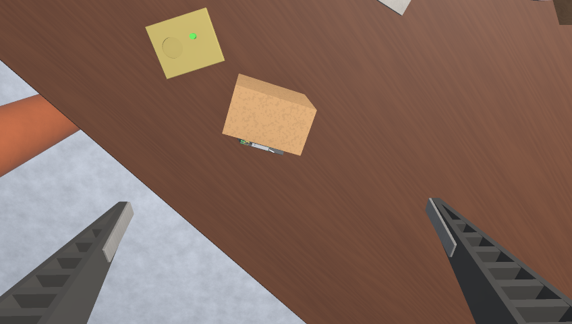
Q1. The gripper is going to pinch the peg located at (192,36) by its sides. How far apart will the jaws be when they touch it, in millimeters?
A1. About 6 millimeters

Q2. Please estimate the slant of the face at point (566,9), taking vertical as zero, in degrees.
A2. About 0 deg

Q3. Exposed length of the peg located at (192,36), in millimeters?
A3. About 10 millimeters

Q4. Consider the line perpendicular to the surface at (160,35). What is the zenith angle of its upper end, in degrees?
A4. About 0 deg

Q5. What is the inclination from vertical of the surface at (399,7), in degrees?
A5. About 90 deg

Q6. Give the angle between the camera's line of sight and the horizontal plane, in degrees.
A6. About 68 deg

